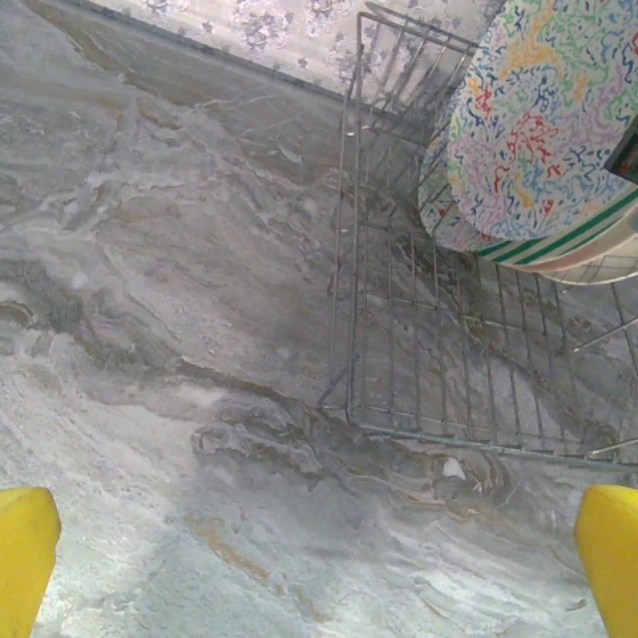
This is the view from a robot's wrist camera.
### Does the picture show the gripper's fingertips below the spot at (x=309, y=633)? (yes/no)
No.

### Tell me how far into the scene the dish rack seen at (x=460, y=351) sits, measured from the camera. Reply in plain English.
From the viewpoint of this photo, the dish rack is 0.516 metres away.

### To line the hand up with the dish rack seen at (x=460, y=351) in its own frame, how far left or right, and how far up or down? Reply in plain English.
Aligning the claw with the dish rack seen at (x=460, y=351) in the gripper's own frame takes 0.144 metres right and 0.179 metres down.

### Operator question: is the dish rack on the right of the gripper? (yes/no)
Yes.

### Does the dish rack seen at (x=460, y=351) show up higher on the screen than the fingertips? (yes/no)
Yes.

